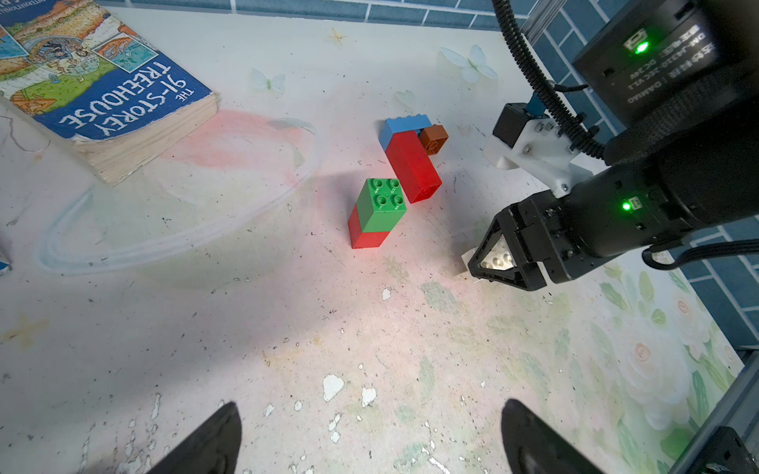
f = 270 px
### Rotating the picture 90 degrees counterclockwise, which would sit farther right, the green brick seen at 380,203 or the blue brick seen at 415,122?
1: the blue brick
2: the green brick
2

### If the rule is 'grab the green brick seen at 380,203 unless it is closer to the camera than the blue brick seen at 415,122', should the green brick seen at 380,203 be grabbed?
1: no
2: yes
1

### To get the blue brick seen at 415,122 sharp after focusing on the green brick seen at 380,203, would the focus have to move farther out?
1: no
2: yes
2

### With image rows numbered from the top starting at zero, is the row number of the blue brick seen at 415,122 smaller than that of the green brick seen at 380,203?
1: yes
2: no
1

